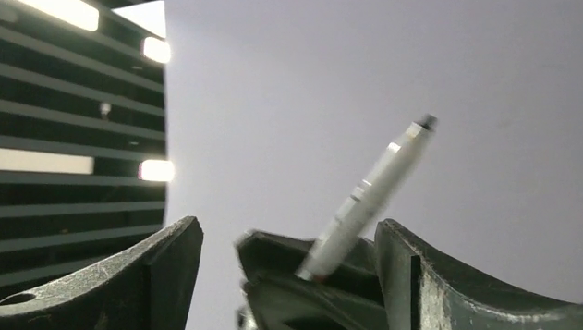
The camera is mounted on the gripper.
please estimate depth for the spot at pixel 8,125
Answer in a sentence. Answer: The camera is 2.02 m from the spot at pixel 8,125.
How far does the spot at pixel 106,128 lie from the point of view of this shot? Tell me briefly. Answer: Somewhere near 2.47 m.
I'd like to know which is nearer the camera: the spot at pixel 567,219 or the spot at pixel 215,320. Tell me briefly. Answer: The spot at pixel 567,219, it seems.
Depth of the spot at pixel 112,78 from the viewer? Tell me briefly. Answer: 2.47 m from the camera.
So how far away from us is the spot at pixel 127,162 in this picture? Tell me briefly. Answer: Looks like 2.61 m.
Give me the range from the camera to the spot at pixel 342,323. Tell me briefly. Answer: 0.17 m from the camera.
